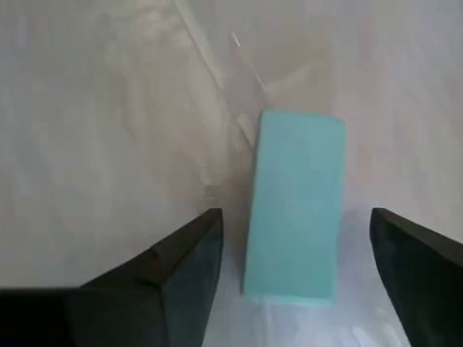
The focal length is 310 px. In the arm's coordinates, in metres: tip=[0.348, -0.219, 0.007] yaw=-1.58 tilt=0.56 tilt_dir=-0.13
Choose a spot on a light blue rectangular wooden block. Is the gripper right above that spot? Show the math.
Light blue rectangular wooden block: at (295, 203)
Going straight down, the gripper lands at: (293, 226)
Gap right in the image ≈ -0.001 m
Gap up in the image ≈ 0.007 m
Image right, in the arm's axes = (cos(yaw), sin(yaw)) = (cos(-1.58), sin(-1.58)) = (-0.009, -1.000)
Image up, in the arm's axes = (-sin(yaw), cos(yaw)) = (1.000, -0.009)
Move = gap right * image right + gap up * image up = -0.001 * (-0.009, -1.000) + 0.007 * (1.000, -0.009) = (0.007, 0.001) m
New position = tip + move = (0.348, -0.219) + (0.007, 0.001) = (0.355, -0.218) m
Distance to move = sqrt(0.007^2 + 0.001^2) = 0.007 m
Lined up (within 0.02 m)? 0.007 < 0.02, so yes
